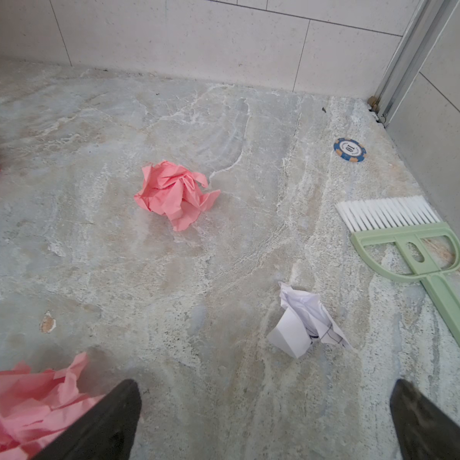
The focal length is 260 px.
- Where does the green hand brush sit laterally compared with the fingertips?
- right 14.7 centimeters
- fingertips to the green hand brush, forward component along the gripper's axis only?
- 18.1 centimeters
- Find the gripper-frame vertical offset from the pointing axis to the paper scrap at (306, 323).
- down 3.1 centimeters
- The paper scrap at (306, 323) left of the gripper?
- no
